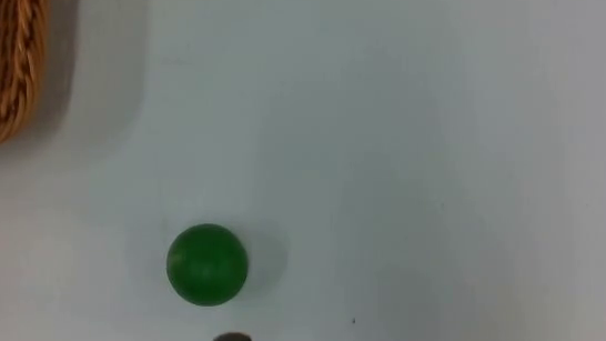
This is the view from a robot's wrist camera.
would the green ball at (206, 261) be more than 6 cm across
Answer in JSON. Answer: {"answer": false}
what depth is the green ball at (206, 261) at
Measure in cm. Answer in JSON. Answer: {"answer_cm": 34.8}
